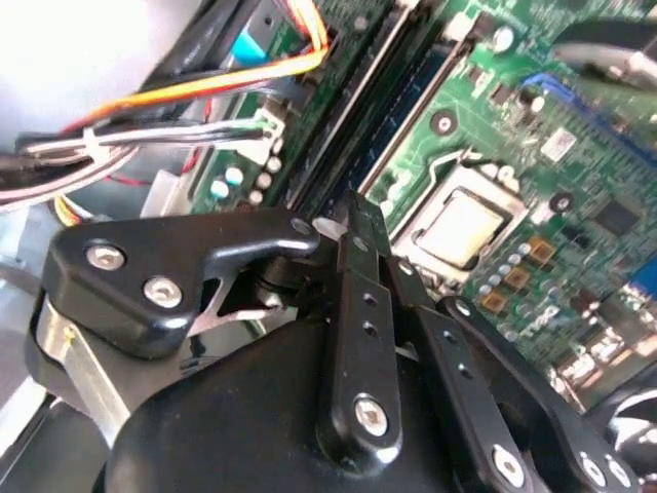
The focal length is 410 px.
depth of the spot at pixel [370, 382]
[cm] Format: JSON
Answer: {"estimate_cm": 6.9}
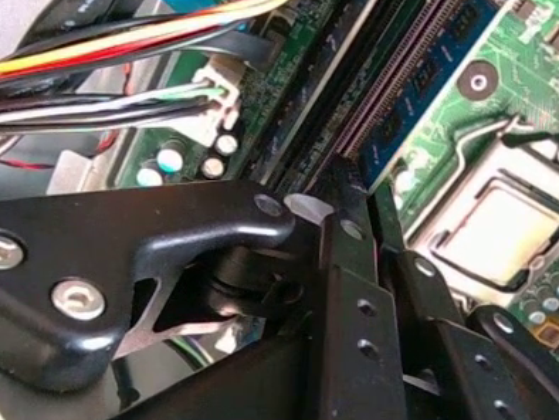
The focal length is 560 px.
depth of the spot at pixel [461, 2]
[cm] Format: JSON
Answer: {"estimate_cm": 14.9}
